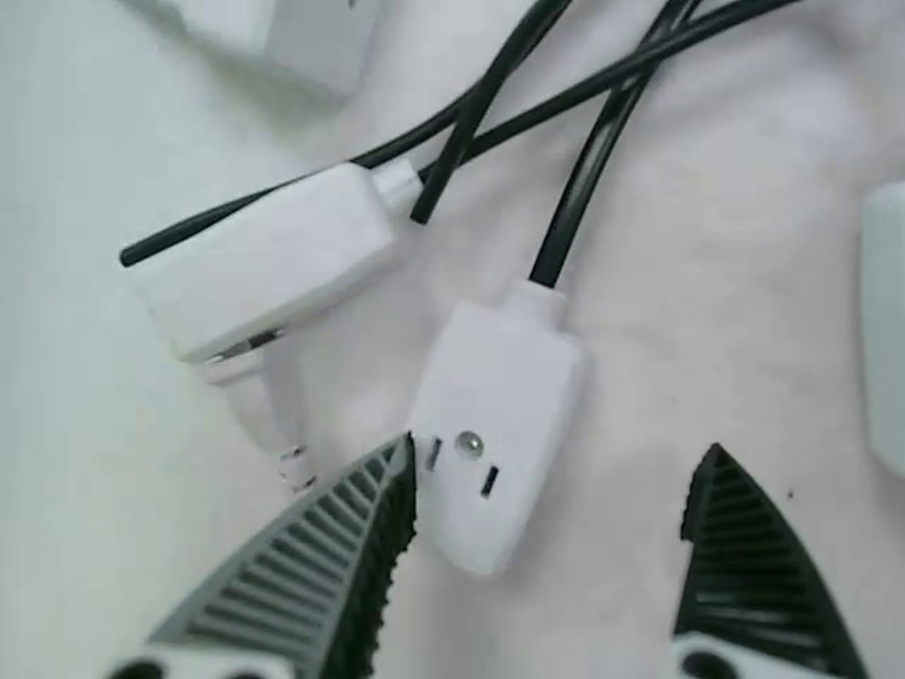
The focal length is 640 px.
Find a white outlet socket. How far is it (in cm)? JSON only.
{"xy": [494, 409], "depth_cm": 11.8}
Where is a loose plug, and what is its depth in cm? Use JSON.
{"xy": [269, 262], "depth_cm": 11.8}
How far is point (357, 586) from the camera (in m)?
0.089
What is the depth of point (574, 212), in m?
0.122
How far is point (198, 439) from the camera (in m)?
0.161
